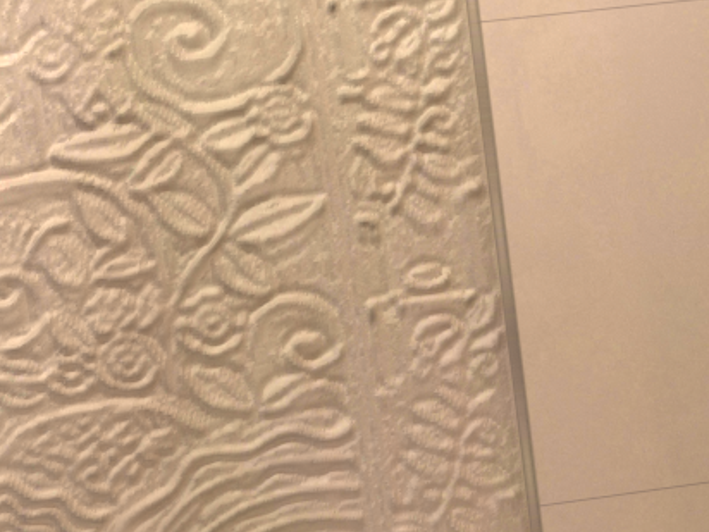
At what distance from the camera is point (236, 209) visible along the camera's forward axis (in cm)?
201

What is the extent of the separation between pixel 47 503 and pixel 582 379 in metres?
0.71

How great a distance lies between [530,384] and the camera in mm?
1992

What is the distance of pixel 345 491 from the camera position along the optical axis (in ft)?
6.59

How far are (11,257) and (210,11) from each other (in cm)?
41

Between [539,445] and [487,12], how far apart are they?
57 cm

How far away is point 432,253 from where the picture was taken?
6.62 feet

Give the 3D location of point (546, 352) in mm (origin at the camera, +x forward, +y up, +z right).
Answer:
(1995, -113, 253)

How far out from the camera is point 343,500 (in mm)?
2015

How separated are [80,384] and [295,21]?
0.55 meters

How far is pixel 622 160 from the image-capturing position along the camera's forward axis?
6.56 ft

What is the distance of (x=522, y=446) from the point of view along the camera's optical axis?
2007mm

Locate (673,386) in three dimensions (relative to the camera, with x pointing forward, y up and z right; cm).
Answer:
(200, -16, 42)

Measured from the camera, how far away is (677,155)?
200cm

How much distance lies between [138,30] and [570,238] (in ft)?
2.04

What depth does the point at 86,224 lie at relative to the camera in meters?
2.01

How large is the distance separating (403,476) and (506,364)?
20 centimetres

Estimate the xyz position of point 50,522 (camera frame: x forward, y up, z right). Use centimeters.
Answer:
(201, -33, -39)
